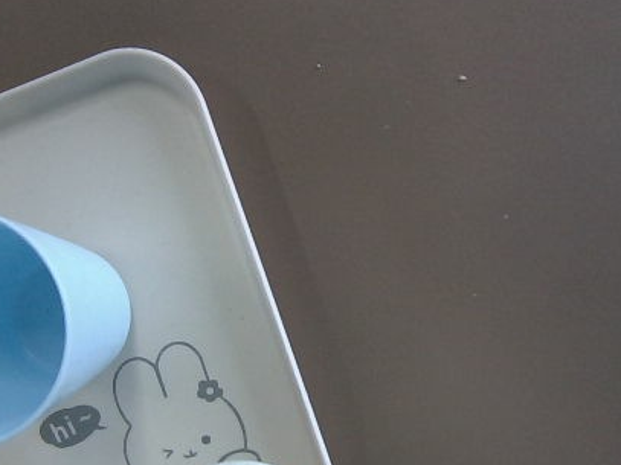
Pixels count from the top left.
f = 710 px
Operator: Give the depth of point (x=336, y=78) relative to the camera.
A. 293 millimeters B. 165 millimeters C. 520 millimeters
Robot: A
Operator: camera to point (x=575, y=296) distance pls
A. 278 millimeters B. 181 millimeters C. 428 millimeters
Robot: A
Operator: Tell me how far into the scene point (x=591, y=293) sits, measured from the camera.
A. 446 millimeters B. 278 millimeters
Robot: B
